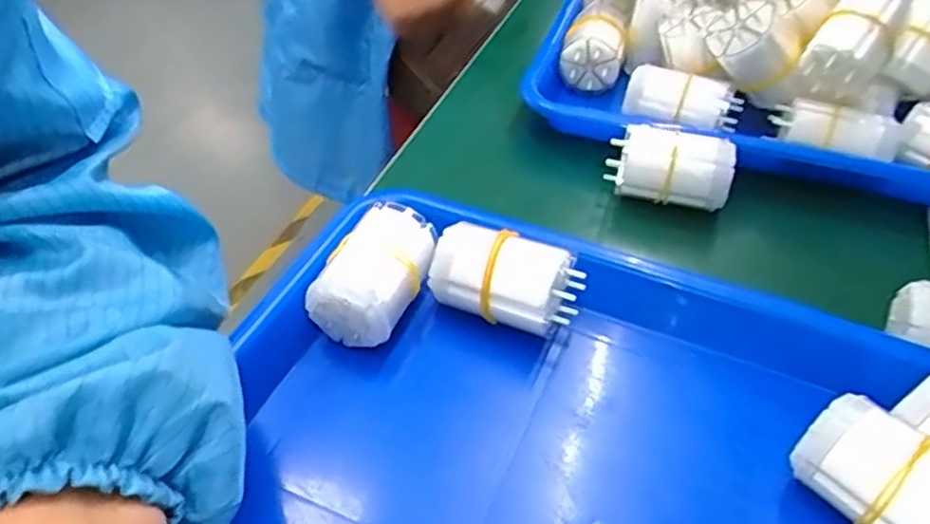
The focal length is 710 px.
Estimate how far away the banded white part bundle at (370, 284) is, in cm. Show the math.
Endpoints: (416, 211), (332, 340)
Physical size ≈ 6.9 cm
Apparent size = √((416 − 332)² + (340 − 211)²) = 154 px
Depth = focal length × physical size / apparent size = 710 × 6.9 / 154 = 31.8 cm
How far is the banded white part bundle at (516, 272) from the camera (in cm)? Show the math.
Endpoints: (429, 265), (577, 310)
Physical size ≈ 7.0 cm
Apparent size = √((577 − 429)² + (310 − 265)²) = 155 px
Depth = focal length × physical size / apparent size = 710 × 7.0 / 155 = 32.1 cm
